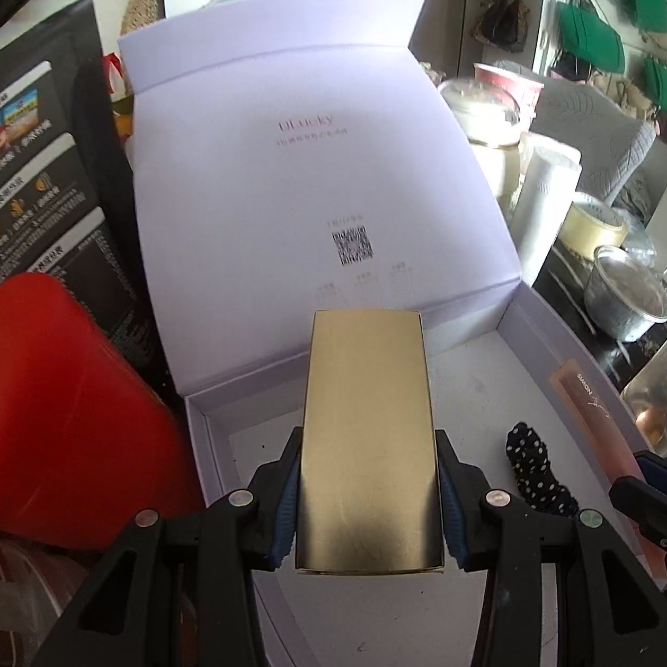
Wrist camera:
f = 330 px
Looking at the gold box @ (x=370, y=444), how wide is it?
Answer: Approximately 43 mm.
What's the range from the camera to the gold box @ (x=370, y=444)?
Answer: Its depth is about 100 mm.
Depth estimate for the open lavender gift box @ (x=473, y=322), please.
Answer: I'd estimate 214 mm.
